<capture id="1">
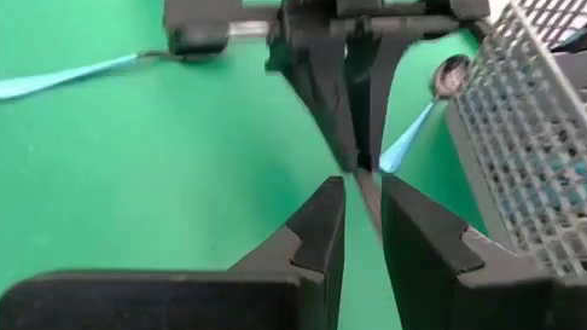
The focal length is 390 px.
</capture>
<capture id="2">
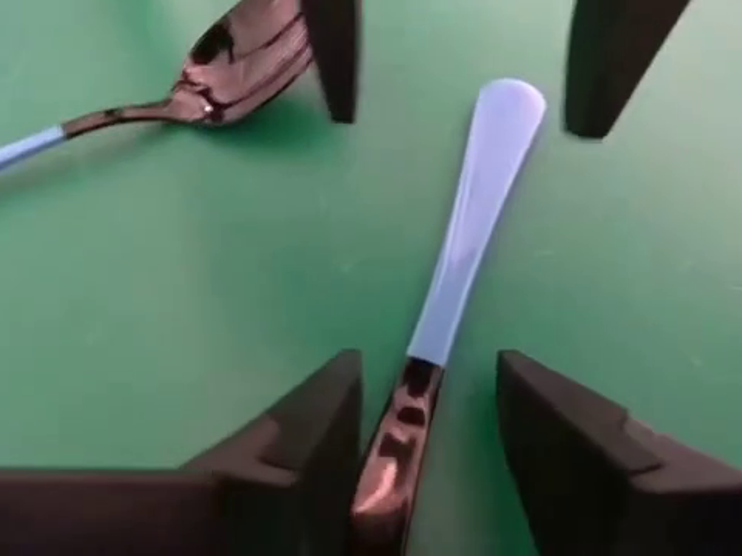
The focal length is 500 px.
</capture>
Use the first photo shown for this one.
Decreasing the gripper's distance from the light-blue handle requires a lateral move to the left.
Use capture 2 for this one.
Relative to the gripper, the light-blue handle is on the right.
